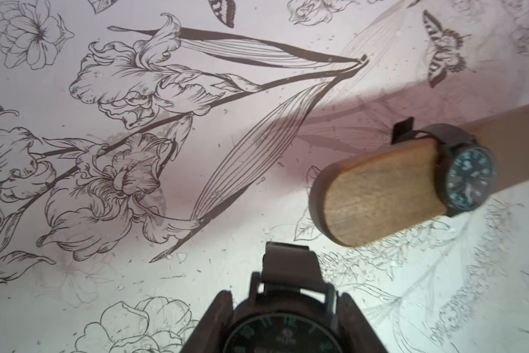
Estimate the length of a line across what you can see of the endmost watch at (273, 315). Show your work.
Real span ≈ 3.1 cm
Edge pixels: (232, 315), (335, 315)
Span in pixels = 335 − 232 = 103 px
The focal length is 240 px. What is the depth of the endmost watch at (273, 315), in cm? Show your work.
Distance = focal length × real span / span in pixels = 240 × 3.1 / 103 = 7.2 cm
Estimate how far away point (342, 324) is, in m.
0.078
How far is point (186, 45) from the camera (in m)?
0.229
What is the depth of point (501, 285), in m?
0.247
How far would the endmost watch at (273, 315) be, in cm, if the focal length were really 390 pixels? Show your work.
Distance = focal length × real span / span in pixels = 390 × 3.1 / 103 = 11.7 cm
